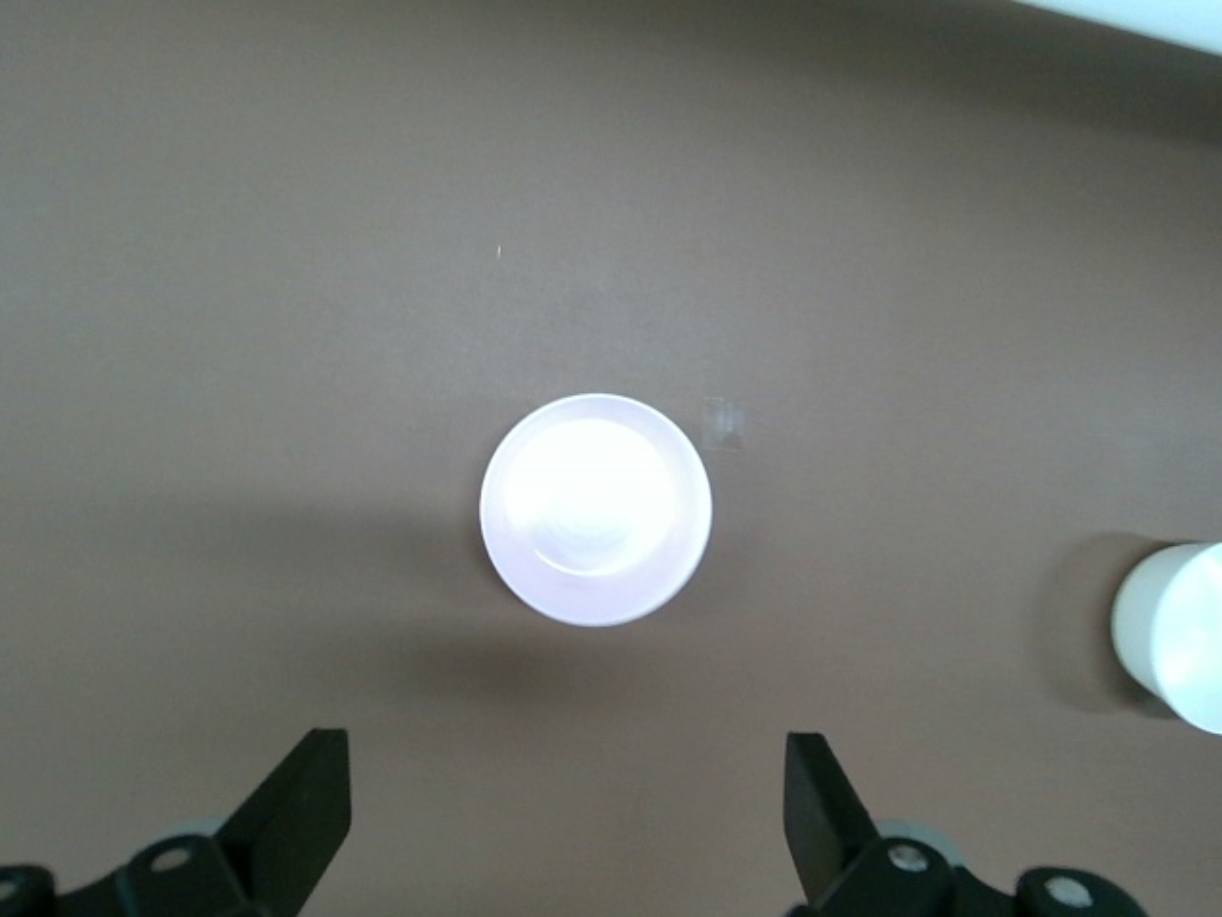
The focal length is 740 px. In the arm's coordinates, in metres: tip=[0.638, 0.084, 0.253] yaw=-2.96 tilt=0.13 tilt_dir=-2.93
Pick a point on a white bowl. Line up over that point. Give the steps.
White bowl: pixel (596, 501)
Spot straight below the gripper: (542, 539)
Offset right in the image ≈ 0.031 m
Offset up in the image ≈ 0.021 m
Image right, in the arm's axes = (cos(yaw), sin(yaw)) = (cos(-2.96), sin(-2.96)) = (-0.984, -0.181)
Image up, in the arm's axes = (-sin(yaw), cos(yaw)) = (0.181, -0.984)
Move = offset right · image right + offset up · image up = 0.031 · (-0.984, -0.181) + 0.021 · (0.181, -0.984) = (-0.027, -0.026) m
New position = tip + move = (0.638, 0.084) + (-0.027, -0.026) = (0.611, 0.058) m
Distance to move = √((-0.027)² + (-0.026)²) = 0.037 m
Lined up before the move (within 0.02 m)? 0.037 ≥ 0.02, so no
